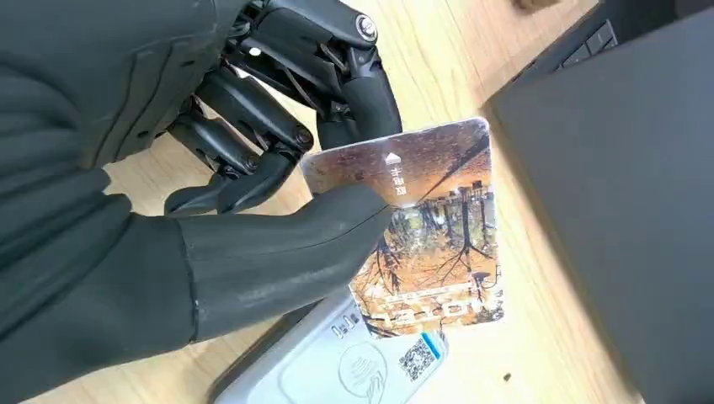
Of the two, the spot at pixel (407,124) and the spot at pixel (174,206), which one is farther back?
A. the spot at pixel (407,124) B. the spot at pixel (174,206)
A.
